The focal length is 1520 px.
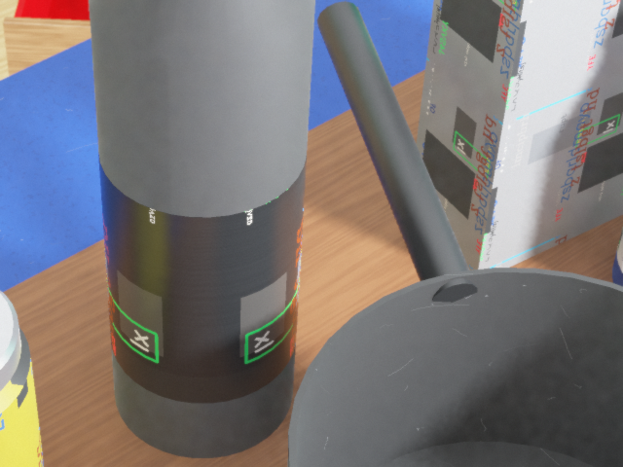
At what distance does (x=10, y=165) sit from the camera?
0.868 meters

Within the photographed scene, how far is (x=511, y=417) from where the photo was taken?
0.716m

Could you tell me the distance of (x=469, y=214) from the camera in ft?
2.599

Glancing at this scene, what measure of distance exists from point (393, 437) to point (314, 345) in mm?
86

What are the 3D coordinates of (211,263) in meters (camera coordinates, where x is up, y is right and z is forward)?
(-0.012, -0.041, 0.630)

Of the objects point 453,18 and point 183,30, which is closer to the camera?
point 183,30

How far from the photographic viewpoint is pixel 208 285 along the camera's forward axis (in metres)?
0.638

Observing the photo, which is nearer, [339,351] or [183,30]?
[183,30]

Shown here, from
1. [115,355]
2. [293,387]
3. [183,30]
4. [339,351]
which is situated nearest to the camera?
[183,30]

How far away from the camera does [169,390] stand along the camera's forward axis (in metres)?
0.687

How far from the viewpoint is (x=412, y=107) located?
3.019 ft

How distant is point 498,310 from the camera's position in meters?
0.669

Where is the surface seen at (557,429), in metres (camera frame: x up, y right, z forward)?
(-0.092, 0.116, 0.715)

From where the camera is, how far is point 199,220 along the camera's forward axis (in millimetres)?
613

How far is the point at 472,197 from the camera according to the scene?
2.572ft

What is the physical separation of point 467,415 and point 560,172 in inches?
5.99

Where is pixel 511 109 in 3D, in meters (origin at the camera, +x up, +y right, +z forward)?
(0.060, 0.097, 0.733)

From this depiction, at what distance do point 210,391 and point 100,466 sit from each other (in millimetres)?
71

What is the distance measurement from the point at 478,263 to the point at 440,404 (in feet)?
0.394

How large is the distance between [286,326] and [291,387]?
55 millimetres

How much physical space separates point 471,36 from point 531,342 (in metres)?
0.155

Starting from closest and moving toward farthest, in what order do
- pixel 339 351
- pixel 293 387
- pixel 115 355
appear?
pixel 339 351 → pixel 115 355 → pixel 293 387

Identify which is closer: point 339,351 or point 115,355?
point 339,351
